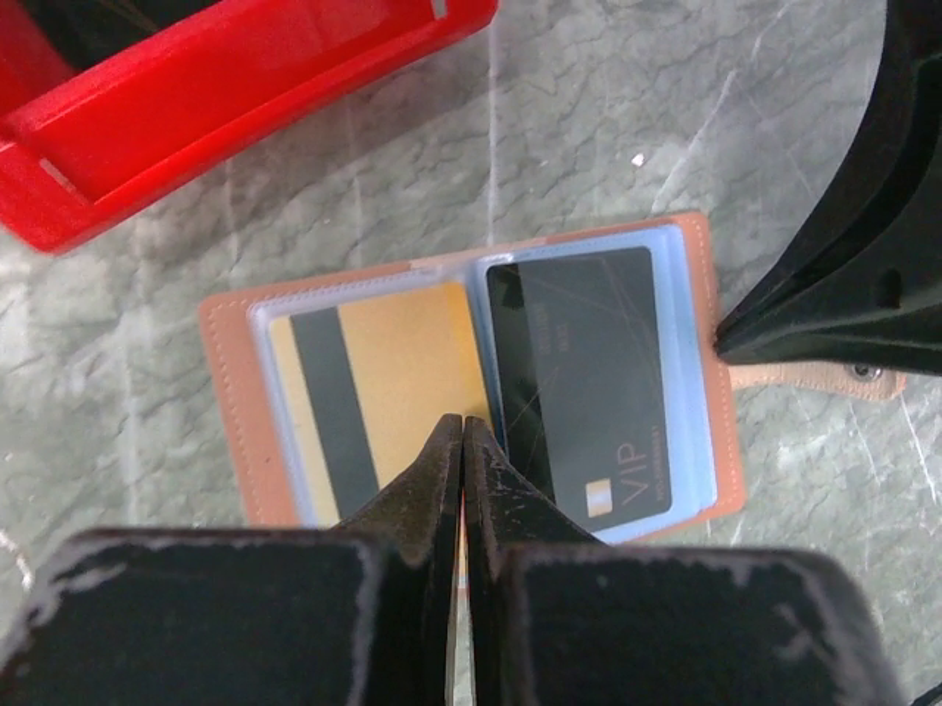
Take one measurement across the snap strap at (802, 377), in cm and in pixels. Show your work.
Physical span ≈ 6.4 cm
Edges: (728, 372), (905, 385)
Apparent span = √((905 - 728)² + (385 - 372)²) = 177 px
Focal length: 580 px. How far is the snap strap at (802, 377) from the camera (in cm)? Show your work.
Depth = focal length × physical span / apparent span = 580 × 6.4 / 177 = 21.0 cm
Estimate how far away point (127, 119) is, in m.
0.113
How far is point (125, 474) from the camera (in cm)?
15.7
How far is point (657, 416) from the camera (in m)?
0.182
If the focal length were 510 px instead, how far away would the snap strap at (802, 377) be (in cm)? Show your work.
Depth = focal length × physical span / apparent span = 510 × 6.4 / 177 = 18.4 cm
